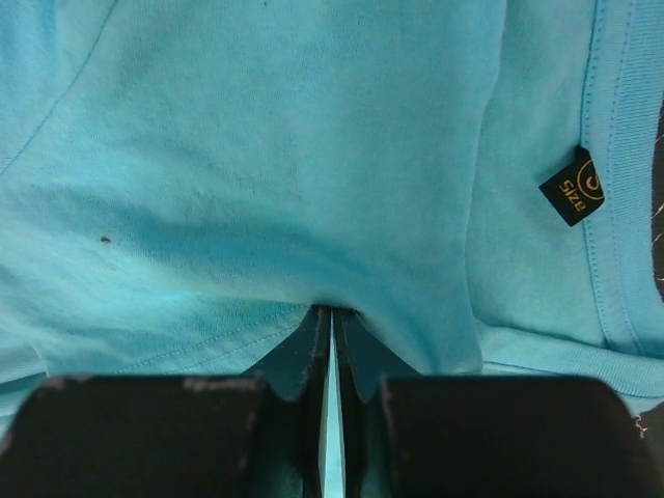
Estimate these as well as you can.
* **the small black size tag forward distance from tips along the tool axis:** 1.7 cm
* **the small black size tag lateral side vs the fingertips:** right
